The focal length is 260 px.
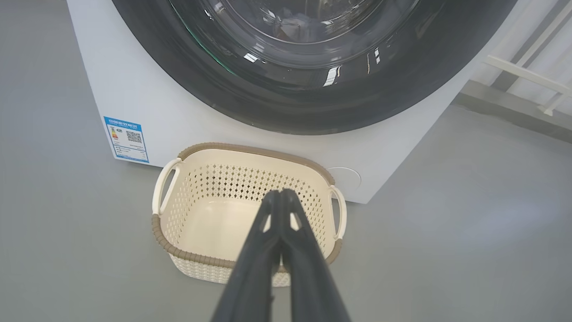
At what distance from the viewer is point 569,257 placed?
66.6cm

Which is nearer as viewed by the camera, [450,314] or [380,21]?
[380,21]

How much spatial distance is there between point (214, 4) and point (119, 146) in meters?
0.340

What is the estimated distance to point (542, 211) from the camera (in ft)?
2.588

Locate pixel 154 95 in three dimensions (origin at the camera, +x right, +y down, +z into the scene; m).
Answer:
(-0.216, -0.107, 0.415)

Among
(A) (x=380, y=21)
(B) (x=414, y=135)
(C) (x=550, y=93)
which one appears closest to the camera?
(A) (x=380, y=21)

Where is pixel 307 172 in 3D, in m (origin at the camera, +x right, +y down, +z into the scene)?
(0.044, 0.023, 0.510)

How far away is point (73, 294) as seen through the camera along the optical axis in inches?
14.64

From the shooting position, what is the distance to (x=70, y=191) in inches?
18.80

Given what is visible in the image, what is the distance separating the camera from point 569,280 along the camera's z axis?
60.8 cm

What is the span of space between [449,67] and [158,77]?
0.414m

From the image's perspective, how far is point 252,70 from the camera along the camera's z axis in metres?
0.359

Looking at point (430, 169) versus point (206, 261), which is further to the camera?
point (430, 169)

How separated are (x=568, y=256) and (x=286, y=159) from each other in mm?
841

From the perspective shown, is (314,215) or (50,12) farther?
(50,12)

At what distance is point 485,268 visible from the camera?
0.581 meters

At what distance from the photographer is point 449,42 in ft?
0.995

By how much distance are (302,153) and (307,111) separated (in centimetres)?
13.8

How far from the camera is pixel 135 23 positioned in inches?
11.99

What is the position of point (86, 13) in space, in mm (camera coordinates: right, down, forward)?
(-268, -198, 325)

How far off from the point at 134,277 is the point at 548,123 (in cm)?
159.2

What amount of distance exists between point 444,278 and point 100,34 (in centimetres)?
76.0

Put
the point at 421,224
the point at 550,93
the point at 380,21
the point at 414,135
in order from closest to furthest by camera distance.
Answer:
the point at 380,21 → the point at 414,135 → the point at 421,224 → the point at 550,93
